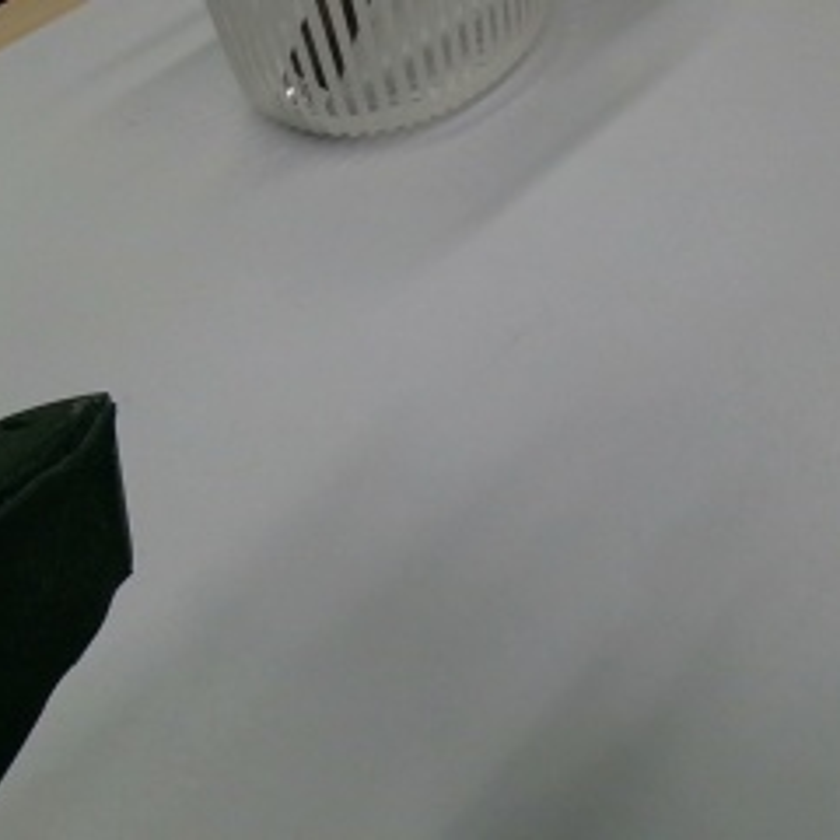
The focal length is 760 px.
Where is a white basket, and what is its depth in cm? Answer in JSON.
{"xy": [355, 68], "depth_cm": 24.0}
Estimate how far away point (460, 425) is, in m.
0.190
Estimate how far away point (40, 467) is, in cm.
7.6
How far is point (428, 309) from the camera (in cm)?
21.4
